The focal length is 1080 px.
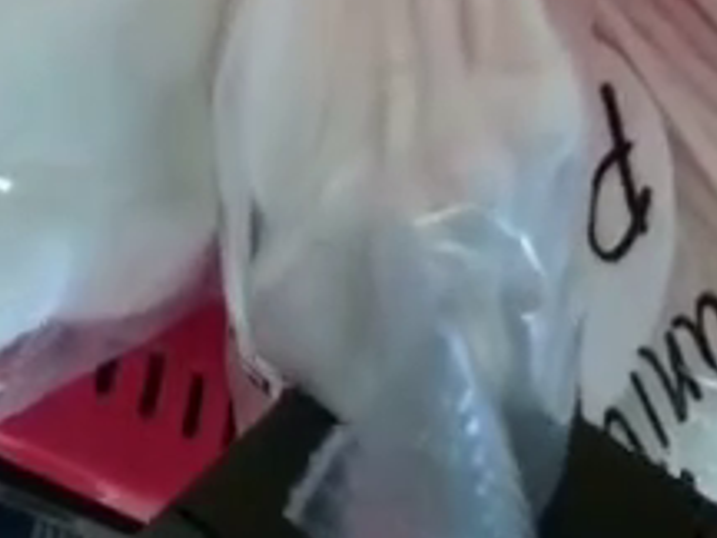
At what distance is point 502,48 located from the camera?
85 millimetres

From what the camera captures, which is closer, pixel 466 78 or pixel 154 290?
pixel 466 78

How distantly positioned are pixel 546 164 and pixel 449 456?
24mm

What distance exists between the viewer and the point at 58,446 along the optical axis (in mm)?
123

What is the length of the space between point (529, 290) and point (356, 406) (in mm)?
17

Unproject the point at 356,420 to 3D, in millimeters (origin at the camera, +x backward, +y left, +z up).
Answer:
(-89, 0, -12)

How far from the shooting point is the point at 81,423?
12.5 cm

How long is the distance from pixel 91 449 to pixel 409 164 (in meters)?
0.063

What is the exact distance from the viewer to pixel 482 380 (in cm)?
8.4

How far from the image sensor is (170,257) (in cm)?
10.6

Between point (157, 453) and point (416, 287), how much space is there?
0.060m

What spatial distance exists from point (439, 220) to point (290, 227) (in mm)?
14

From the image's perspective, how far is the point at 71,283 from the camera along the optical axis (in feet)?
0.342

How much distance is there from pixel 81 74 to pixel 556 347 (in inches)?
1.88

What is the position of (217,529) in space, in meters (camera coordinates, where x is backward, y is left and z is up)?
(-0.071, 0.009, -0.017)

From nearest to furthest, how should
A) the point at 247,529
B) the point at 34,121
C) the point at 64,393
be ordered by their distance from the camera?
the point at 247,529, the point at 34,121, the point at 64,393

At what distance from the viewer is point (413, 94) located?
8.4cm

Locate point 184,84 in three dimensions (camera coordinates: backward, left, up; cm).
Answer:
(-9.8, 1.6, 1.7)

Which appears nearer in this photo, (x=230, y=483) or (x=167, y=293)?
(x=230, y=483)

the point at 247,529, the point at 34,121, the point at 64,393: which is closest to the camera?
the point at 247,529

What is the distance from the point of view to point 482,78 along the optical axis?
8.4cm

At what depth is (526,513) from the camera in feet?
0.286

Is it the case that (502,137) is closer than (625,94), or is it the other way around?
(502,137)
